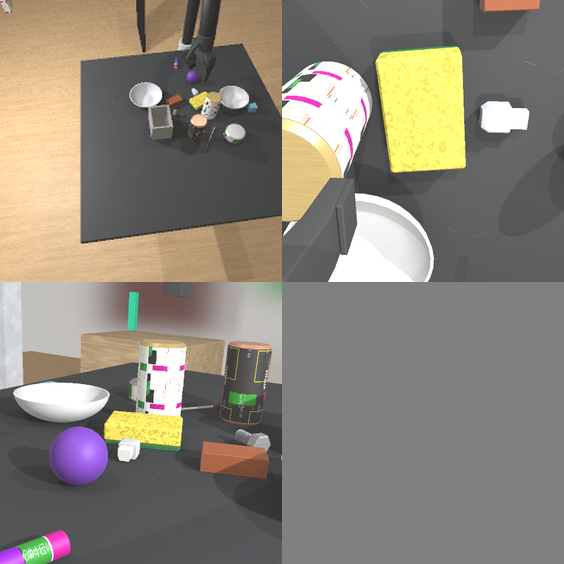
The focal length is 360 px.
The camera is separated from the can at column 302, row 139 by eighteen centimetres.
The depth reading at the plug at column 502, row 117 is twenty-eight centimetres.
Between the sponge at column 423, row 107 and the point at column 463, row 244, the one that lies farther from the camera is the point at column 463, row 244.
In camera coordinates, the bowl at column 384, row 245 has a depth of thirty-six centimetres.
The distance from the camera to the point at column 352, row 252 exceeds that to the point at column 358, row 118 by thirteen centimetres.
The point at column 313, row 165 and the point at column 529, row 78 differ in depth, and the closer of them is the point at column 313, row 165.
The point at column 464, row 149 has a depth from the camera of twenty-nine centimetres.
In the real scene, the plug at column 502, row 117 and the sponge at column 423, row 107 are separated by six centimetres, point to point.
